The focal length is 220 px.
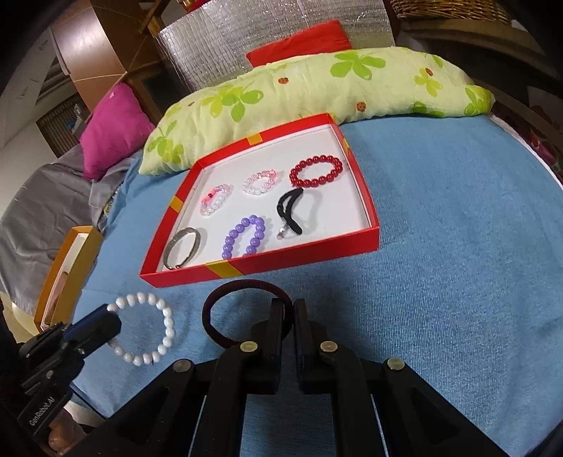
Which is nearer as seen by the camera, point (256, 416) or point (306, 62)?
point (256, 416)

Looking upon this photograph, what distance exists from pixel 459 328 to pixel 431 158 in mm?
213

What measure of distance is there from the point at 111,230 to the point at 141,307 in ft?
1.30

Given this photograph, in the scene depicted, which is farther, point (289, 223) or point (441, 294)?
point (289, 223)

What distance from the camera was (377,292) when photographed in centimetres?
15.0

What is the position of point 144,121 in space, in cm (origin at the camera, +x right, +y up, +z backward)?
(-54.2, 48.8, -59.3)

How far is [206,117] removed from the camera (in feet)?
1.18

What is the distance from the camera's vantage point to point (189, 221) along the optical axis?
11.52 inches

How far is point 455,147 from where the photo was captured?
0.21m

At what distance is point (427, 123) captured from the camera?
0.867 ft

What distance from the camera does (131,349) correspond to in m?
0.20

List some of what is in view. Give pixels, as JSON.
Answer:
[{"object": "dark red hair tie", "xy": [225, 302]}]

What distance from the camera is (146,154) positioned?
1.384 feet

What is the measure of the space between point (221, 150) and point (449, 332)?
419 mm

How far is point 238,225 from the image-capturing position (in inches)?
9.12

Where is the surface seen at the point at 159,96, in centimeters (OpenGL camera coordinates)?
(-59.1, 70.9, -69.8)

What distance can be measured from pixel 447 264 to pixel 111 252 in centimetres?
57.4

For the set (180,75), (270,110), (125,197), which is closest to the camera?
(270,110)
